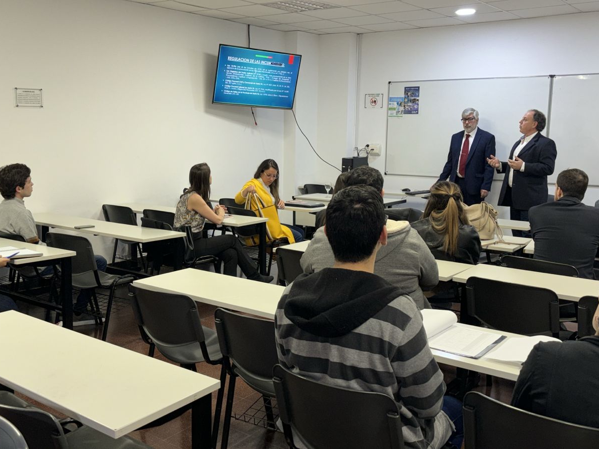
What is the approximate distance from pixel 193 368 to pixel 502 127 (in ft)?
18.2

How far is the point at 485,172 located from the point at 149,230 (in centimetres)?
437

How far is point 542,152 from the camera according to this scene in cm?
618

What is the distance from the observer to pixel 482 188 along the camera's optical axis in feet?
23.9

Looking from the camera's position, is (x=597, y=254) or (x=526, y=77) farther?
(x=526, y=77)

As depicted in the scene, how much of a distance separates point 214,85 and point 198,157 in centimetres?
88

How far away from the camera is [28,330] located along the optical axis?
7.35 ft

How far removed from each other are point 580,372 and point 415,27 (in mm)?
6956

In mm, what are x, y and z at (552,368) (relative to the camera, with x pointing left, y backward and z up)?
(-645, -1564, -369)

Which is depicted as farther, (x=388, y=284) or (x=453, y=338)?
(x=453, y=338)

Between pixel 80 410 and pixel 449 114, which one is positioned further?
pixel 449 114

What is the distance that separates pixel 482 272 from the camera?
130 inches

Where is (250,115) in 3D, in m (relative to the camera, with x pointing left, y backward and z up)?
(0.63, -7.79, 1.42)

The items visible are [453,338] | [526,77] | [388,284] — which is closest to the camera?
[388,284]

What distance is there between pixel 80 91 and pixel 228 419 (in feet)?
14.1

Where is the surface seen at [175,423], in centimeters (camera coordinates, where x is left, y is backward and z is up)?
(61, -295, -99)

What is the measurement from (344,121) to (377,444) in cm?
701

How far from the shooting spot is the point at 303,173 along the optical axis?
8.48m

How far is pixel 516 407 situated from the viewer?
1589 millimetres

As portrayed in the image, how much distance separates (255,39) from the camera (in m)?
7.70

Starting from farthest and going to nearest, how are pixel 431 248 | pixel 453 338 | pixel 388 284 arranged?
pixel 431 248
pixel 453 338
pixel 388 284

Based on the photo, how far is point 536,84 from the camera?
7124 mm

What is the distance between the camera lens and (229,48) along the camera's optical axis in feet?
23.2
